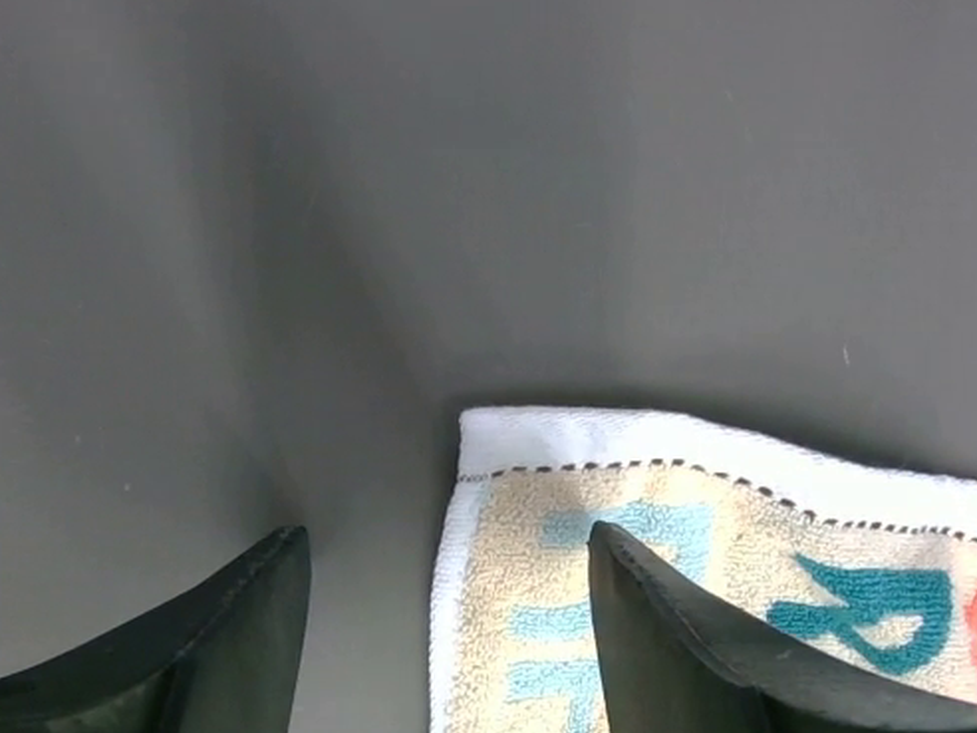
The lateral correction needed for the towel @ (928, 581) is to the right.
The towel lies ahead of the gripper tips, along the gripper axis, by 0.009 m.
